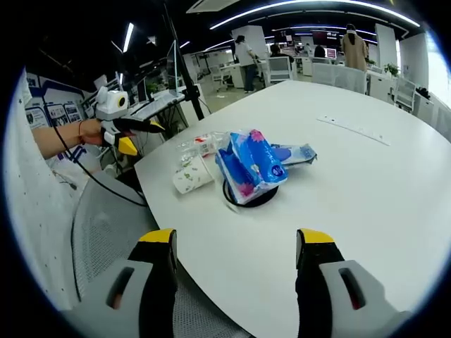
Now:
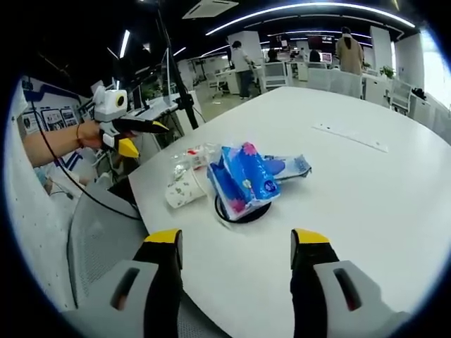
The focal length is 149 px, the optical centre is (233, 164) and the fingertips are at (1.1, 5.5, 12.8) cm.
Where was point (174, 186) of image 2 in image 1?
[182, 172]
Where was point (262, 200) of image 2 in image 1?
[270, 183]
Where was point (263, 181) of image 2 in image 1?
[270, 166]
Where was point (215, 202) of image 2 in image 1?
[224, 187]
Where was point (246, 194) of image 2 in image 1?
[254, 177]
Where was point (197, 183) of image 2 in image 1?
[206, 168]
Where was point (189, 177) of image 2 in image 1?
[198, 162]
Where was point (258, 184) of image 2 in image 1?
[266, 169]
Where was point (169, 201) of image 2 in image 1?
[177, 186]
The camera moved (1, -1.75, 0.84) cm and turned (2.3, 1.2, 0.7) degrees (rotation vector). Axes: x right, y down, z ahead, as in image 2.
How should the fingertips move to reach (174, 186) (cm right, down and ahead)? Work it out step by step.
Match in image 1: (182, 172)
Lens distortion: small
Without the rotation = (182, 172) rotated by (-2.3, -1.2, -0.7) degrees = (178, 179)
Disparity in y = 179 − 186 = -7 px, too small to triangulate
Depth by eye ≈ 29.3 cm
Right of the camera ≈ -12.5 cm
Down from the camera ≈ 4.8 cm
From the fingertips = (right, down, depth) − fingertips = (-12.5, 4.8, 29.3) − (1.1, 5.5, 12.8) = (-13.6, -0.7, 16.5) cm
Between the fingers? no
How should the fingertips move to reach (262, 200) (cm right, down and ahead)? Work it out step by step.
Match in image 1: (270, 183)
Lens distortion: too large to triangulate
Depth by eye ≈ 23.5 cm
Right of the camera ≈ 4.7 cm
Down from the camera ≈ 5.9 cm
From the fingertips = (right, down, depth) − fingertips = (4.7, 5.9, 23.5) − (1.1, 5.5, 12.8) = (3.6, 0.4, 10.7) cm
Between the fingers? no
